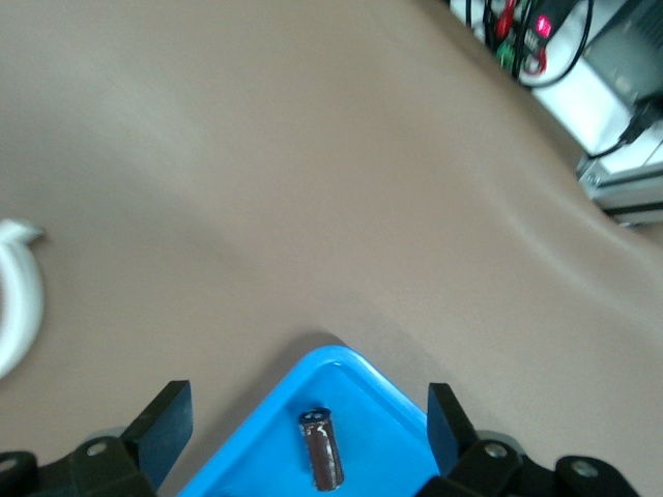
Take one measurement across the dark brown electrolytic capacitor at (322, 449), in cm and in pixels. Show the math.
Real size: about 2.3 cm
Opposite edges: (309, 452), (336, 446)
Apparent size = sqrt((336 - 309)^2 + (452 - 446)^2) = 28 px
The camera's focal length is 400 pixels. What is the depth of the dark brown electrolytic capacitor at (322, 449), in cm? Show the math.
Distance from the camera = focal length * real size / apparent size = 400 * 2.3 / 28 = 32.9 cm
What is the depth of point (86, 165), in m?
0.333
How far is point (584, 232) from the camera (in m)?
0.399
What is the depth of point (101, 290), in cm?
33.4
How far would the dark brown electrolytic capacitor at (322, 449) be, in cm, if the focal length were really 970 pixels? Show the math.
Distance from the camera = focal length * real size / apparent size = 970 * 2.3 / 28 = 79.7 cm
